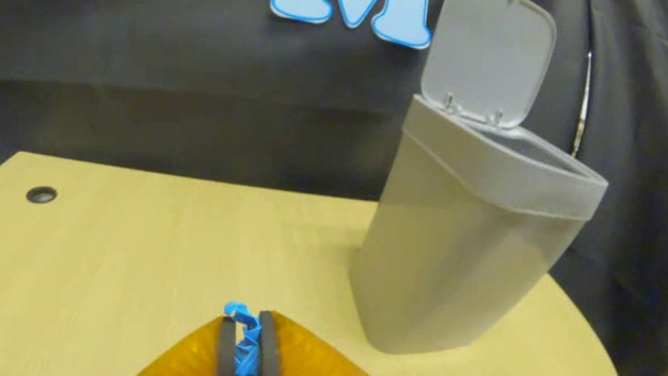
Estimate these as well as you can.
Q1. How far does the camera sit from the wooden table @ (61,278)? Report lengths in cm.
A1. 32.0 cm

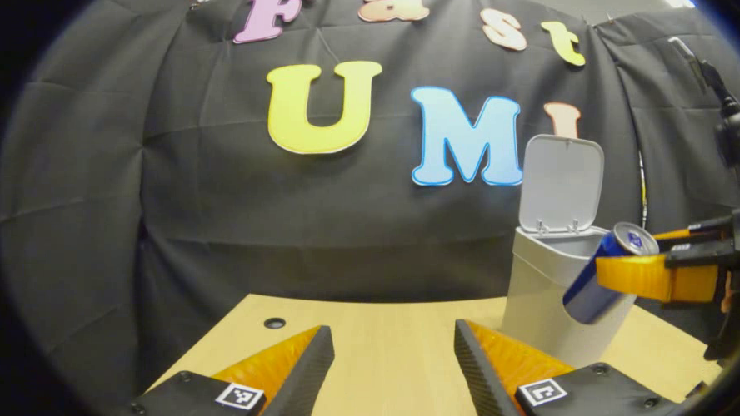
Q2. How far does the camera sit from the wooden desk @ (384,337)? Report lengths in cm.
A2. 57.7 cm

